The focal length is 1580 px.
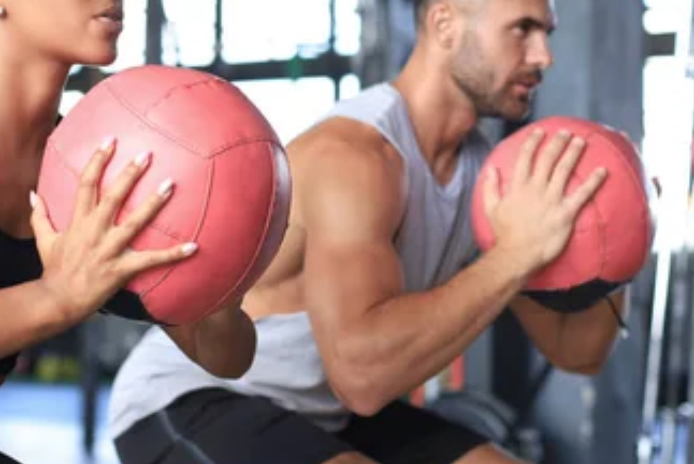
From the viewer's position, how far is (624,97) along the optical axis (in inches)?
178

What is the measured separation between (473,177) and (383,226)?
42 cm

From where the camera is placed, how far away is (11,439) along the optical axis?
732cm

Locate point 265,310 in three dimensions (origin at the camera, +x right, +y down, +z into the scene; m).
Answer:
(-0.13, 0.12, 2.47)

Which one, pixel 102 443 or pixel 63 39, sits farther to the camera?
pixel 102 443

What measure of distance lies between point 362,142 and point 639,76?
8.04 feet

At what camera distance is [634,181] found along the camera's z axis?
7.28 feet

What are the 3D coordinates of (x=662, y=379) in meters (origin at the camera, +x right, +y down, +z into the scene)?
(1.55, 0.72, 7.87)

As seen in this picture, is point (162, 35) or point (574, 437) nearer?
point (574, 437)

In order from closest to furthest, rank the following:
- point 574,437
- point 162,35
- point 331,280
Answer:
point 331,280 → point 574,437 → point 162,35

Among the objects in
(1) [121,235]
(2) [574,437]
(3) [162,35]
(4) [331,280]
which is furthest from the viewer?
(3) [162,35]

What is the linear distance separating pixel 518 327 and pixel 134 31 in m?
5.20

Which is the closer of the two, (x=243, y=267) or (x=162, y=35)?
(x=243, y=267)

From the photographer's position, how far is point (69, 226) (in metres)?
1.53

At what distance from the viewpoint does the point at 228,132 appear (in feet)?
5.45

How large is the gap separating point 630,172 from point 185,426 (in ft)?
2.52

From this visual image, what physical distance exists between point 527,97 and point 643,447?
1.96 metres

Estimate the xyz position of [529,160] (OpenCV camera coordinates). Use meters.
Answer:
(0.25, -0.10, 2.16)

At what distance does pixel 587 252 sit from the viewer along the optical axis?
7.11 ft

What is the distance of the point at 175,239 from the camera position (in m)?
1.57

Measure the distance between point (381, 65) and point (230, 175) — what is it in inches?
123

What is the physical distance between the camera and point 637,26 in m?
4.63

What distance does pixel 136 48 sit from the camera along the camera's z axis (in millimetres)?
9808
